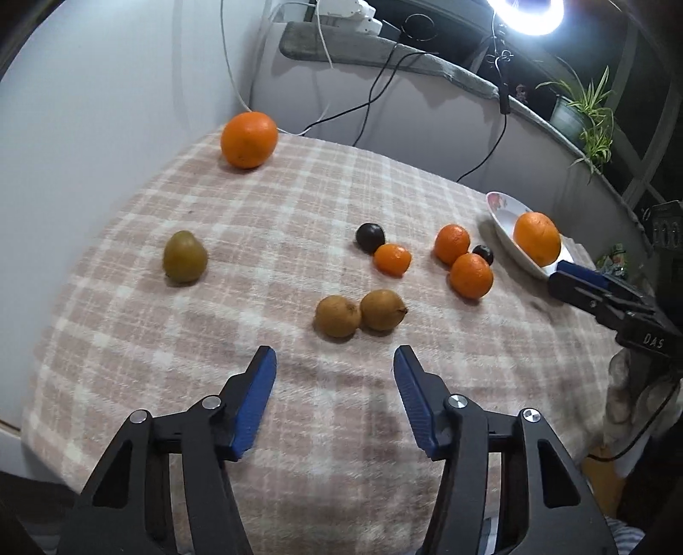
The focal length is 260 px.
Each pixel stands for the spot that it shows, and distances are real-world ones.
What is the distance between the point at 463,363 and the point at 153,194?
0.311 meters

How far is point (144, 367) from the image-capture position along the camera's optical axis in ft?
0.376

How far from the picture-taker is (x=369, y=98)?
0.413 meters

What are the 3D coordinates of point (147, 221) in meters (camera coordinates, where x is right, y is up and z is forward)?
(-0.165, 0.054, 0.182)

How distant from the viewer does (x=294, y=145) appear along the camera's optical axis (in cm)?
31.9

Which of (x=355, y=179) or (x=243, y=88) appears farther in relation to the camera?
(x=243, y=88)

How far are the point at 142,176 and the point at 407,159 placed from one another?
1.618 feet

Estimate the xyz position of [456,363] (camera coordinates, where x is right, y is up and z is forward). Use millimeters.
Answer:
(83, -55, 164)

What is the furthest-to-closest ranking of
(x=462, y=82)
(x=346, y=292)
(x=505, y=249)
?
(x=462, y=82)
(x=505, y=249)
(x=346, y=292)

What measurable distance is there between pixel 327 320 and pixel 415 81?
485 mm

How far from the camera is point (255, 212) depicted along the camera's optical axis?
215 mm

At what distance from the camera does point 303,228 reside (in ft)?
0.706

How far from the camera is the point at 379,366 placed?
15.2cm

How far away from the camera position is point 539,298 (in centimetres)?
24.0

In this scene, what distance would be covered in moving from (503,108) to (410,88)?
0.619 feet

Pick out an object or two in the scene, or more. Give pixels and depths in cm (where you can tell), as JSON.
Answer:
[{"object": "flowered white plate", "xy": [504, 222]}, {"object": "lone kiwi", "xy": [185, 256], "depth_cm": 14.4}, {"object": "potted plant", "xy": [585, 111]}, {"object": "cloth-covered table", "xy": [299, 427], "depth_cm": 12.0}]

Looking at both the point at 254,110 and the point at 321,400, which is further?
the point at 254,110

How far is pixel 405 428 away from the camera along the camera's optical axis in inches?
5.06
